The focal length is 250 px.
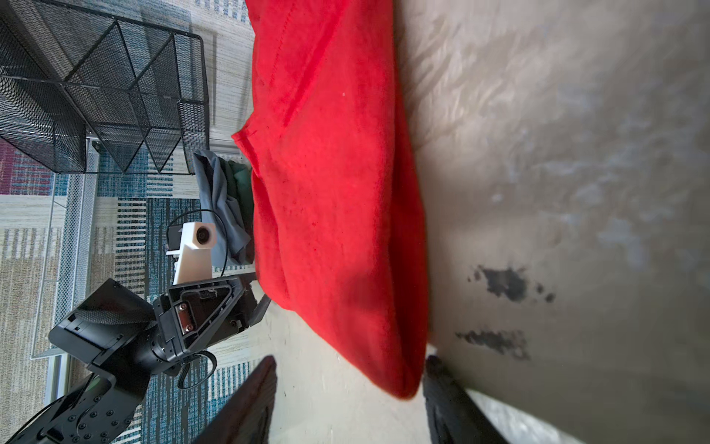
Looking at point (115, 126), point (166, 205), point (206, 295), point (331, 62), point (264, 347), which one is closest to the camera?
point (331, 62)

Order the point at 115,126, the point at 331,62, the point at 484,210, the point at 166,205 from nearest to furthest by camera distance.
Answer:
the point at 484,210
the point at 331,62
the point at 115,126
the point at 166,205

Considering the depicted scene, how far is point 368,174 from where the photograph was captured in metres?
0.102

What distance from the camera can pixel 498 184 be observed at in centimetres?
7.4

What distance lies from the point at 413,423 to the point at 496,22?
143mm

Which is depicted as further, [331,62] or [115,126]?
[115,126]

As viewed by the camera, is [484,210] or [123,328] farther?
[123,328]

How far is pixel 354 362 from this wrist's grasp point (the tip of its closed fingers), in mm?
27

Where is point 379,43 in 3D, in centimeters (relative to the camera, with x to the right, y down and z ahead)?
(1.2, -6.7, 10.1)

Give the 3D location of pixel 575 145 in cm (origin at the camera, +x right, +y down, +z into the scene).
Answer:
(5.2, -1.6, 5.8)

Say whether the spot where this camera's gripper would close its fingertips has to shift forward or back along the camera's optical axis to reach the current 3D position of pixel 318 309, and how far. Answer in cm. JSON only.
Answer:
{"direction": "forward", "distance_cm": 4.9}

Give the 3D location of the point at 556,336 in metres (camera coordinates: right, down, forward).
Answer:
(0.052, 0.027, 0.062)

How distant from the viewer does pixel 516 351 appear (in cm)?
7.1

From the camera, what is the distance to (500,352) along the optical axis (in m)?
0.074

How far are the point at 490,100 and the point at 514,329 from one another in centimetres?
6.3

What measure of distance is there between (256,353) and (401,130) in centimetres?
57.4

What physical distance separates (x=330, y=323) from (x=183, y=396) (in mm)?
772

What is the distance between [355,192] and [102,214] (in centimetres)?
84.9

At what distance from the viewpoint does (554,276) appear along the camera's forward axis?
62 mm

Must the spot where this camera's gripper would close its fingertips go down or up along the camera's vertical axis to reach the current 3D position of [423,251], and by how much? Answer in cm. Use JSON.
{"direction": "up", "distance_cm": 3.9}

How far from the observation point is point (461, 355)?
0.283 feet

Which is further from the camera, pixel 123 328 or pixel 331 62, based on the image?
pixel 123 328

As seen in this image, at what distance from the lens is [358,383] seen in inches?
5.95

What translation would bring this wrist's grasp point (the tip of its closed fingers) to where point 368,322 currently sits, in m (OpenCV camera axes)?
(0.009, -0.011, 0.010)

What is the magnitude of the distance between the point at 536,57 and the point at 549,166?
0.027m

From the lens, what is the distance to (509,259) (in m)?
0.072

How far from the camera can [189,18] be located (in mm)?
428
